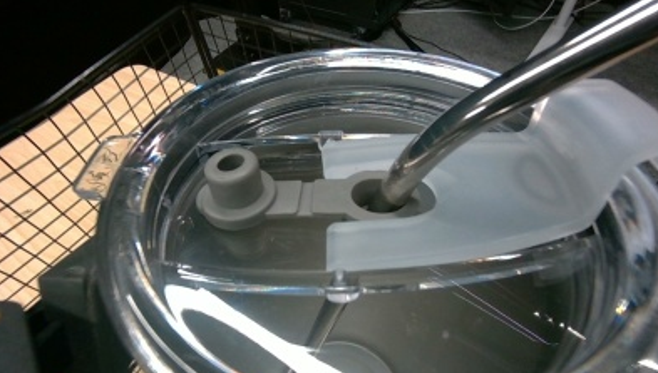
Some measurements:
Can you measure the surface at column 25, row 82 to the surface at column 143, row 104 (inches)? about 24.3 inches
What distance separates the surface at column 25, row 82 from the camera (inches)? about 31.9 inches
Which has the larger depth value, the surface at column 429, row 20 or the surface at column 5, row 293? the surface at column 429, row 20
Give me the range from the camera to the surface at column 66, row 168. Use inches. about 14.6 inches
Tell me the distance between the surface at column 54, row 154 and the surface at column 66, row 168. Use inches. about 1.2 inches
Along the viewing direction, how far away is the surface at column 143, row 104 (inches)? about 17.0 inches
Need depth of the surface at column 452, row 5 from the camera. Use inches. about 67.7 inches
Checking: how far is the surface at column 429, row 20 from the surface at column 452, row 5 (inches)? about 7.2 inches
